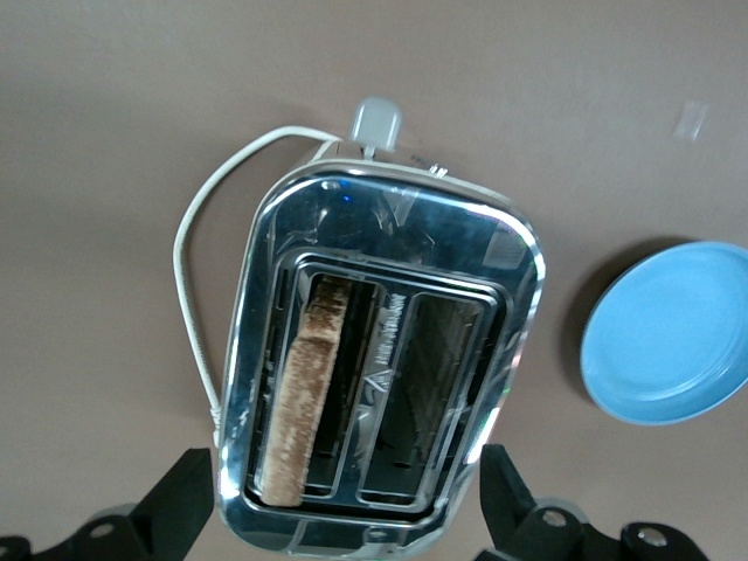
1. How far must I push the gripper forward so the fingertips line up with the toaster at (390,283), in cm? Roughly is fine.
Estimated 6 cm.
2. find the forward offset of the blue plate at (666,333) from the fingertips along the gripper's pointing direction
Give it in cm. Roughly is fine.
The blue plate at (666,333) is 29 cm ahead.
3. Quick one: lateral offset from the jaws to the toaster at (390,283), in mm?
That's 17 mm right.
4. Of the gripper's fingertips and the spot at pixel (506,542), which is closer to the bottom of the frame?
The spot at pixel (506,542) is nearer the bottom of the frame than the gripper's fingertips.
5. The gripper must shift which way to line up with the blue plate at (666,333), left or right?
I'd say right.
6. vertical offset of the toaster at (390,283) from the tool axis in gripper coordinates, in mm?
It's 58 mm up.
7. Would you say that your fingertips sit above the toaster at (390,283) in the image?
No.
